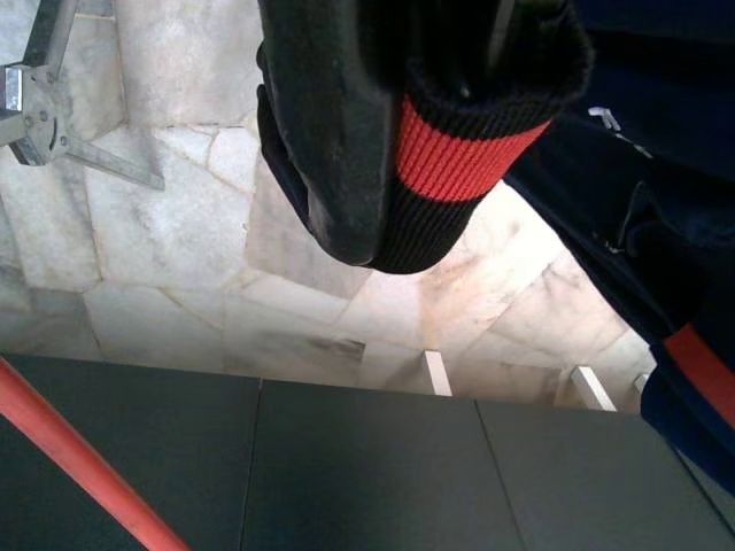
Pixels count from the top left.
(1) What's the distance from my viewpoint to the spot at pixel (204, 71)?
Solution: It's roughly 0.670 metres from the lens.
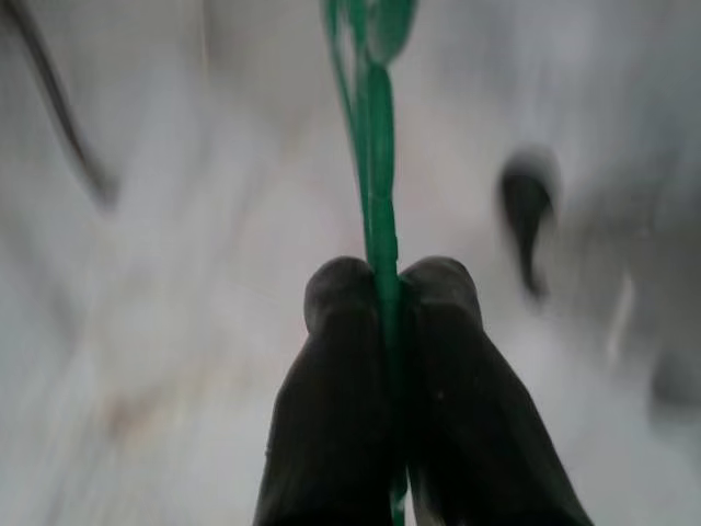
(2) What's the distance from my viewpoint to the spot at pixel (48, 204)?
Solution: It's roughly 0.772 metres from the lens.
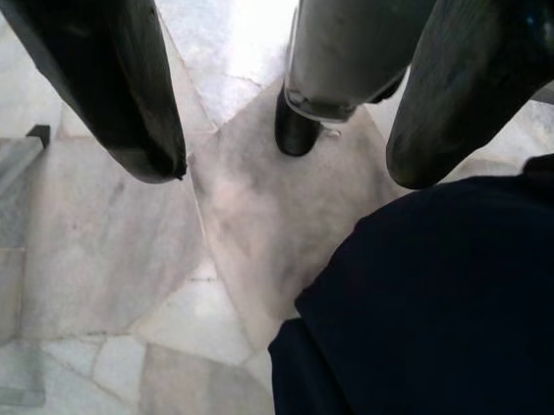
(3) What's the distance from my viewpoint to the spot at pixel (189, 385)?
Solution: It's roughly 0.628 metres from the lens.
